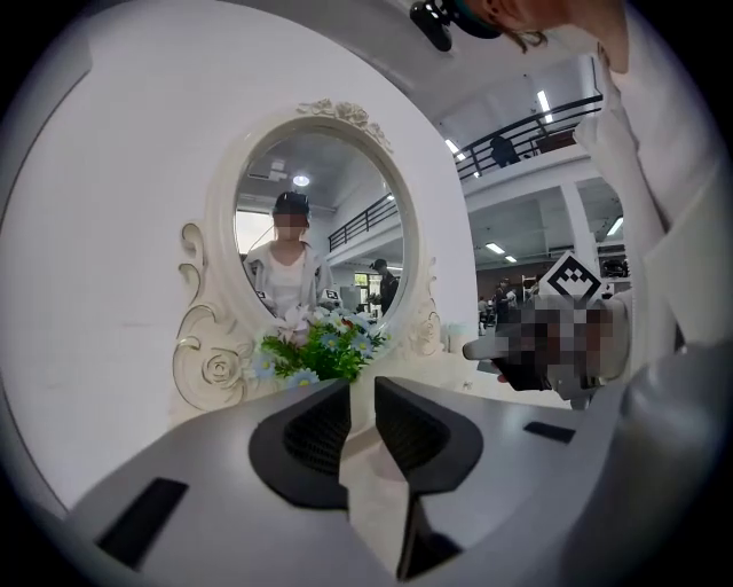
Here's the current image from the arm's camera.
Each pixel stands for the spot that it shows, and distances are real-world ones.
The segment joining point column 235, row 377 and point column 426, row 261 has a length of 0.525 m.
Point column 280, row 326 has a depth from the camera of 0.243 m.
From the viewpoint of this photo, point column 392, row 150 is 0.435 m away.
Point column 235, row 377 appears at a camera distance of 0.216 m.
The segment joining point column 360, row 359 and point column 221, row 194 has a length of 0.333 m.
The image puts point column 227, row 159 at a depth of 0.209 m.
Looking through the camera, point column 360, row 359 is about 0.215 m away.
